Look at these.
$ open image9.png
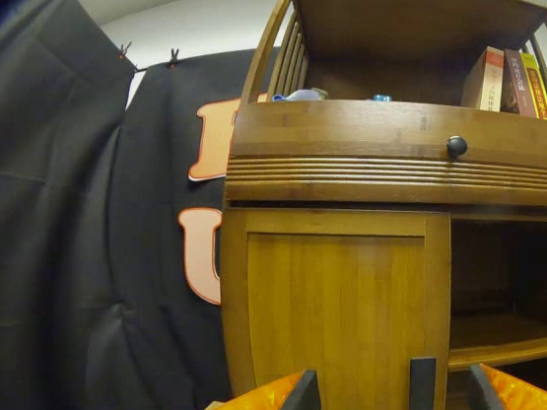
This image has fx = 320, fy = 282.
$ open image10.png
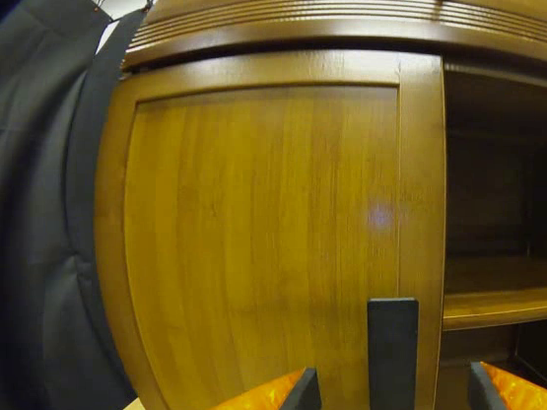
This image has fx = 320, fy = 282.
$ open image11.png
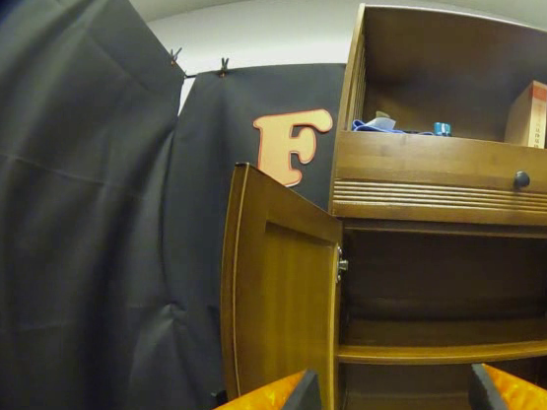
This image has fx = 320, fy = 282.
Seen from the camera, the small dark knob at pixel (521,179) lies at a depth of 11 in.
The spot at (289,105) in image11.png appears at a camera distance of 36 in.
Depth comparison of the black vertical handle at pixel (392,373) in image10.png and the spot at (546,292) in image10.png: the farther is the spot at (546,292) in image10.png.
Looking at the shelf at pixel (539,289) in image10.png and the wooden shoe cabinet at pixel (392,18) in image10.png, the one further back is the shelf.
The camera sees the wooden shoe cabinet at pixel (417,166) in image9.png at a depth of 13 in.
